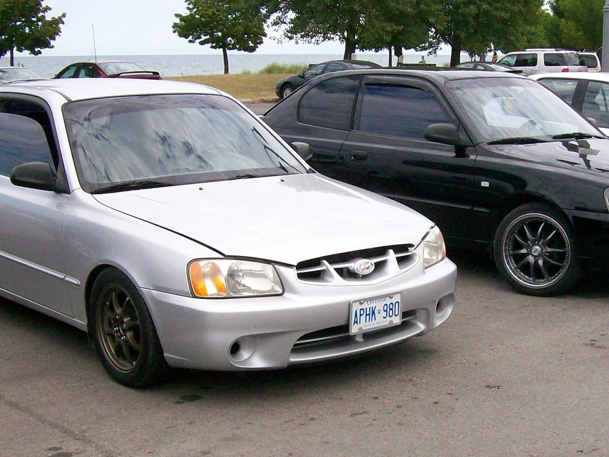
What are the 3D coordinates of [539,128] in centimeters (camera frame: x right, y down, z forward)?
(194, -83, 805)

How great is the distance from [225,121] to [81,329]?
1.70 m

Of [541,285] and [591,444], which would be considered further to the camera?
[541,285]

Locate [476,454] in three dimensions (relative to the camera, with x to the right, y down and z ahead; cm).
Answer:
(74, 98, 420)

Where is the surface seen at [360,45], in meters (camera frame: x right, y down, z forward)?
(2.40, -7.72, 41.69)

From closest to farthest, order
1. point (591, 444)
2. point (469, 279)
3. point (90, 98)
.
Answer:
point (591, 444) → point (90, 98) → point (469, 279)

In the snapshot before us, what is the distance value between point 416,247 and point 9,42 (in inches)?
2070

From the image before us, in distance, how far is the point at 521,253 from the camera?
7282 mm

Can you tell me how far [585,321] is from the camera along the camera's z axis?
6436mm

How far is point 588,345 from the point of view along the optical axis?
5.87 meters

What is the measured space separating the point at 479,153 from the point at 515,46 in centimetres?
4331

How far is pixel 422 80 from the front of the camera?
8107mm

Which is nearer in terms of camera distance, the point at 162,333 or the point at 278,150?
the point at 162,333

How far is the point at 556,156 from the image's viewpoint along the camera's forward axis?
24.4 feet

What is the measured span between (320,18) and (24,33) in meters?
21.7

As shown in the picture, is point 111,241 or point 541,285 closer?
point 111,241

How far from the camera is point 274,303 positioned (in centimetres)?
477

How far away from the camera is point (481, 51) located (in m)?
46.9

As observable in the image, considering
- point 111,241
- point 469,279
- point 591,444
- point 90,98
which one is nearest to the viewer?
point 591,444

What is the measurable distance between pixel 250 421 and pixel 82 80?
299cm

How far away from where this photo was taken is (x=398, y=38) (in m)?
42.1

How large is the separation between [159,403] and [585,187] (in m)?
3.58

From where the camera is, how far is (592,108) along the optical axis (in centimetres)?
1000
